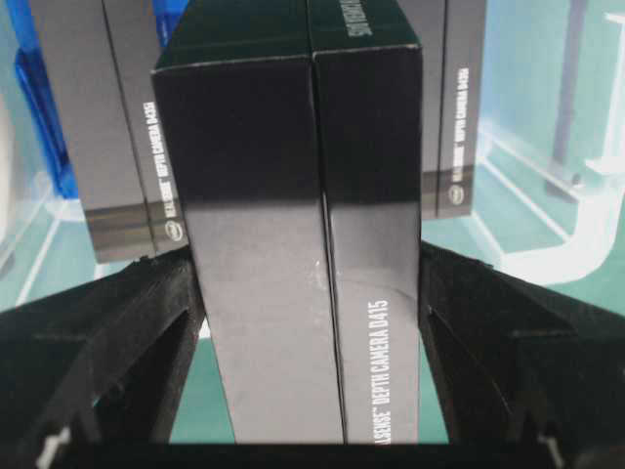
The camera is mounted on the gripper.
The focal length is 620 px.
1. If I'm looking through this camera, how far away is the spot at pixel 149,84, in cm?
29.4 cm
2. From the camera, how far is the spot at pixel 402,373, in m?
0.167 m
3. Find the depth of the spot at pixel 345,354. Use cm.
16.3 cm
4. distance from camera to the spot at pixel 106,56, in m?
0.285 m
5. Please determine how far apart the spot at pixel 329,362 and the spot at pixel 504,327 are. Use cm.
6.9 cm
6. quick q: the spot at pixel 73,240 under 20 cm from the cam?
no
